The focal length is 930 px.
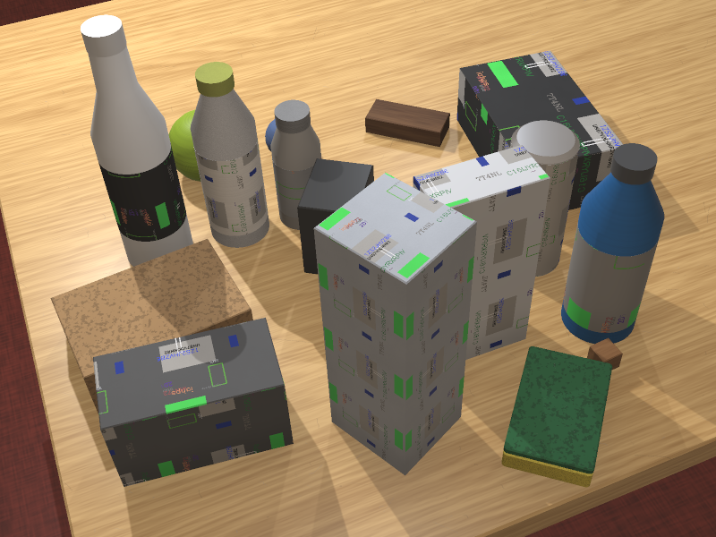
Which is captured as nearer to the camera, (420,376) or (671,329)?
(420,376)

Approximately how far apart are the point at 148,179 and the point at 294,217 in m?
0.150

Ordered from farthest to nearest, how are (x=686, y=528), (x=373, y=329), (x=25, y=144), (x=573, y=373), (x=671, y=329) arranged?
(x=686, y=528), (x=25, y=144), (x=671, y=329), (x=573, y=373), (x=373, y=329)

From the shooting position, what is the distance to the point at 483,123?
2.885ft

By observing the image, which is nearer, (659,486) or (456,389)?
(456,389)

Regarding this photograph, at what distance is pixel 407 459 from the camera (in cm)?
65.8

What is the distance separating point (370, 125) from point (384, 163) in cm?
5.1

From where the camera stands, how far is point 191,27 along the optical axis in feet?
3.609

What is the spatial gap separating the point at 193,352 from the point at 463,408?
8.24 inches

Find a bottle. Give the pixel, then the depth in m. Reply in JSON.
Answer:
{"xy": [293, 157], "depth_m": 0.792}

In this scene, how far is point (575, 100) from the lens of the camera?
86.9cm

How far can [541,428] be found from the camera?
0.666 meters

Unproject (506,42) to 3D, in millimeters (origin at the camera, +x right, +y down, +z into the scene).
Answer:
(169, -258, 1056)

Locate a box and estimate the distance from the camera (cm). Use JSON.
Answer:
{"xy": [396, 317], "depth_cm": 55.1}

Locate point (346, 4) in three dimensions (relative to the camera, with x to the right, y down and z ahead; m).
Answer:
(-0.014, -0.320, 1.124)

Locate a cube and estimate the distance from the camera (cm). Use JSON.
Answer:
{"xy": [605, 353], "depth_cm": 71.9}

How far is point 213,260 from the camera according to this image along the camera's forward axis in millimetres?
761

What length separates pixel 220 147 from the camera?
0.756m

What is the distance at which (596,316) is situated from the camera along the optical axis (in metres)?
0.726

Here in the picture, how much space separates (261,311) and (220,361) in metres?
0.135
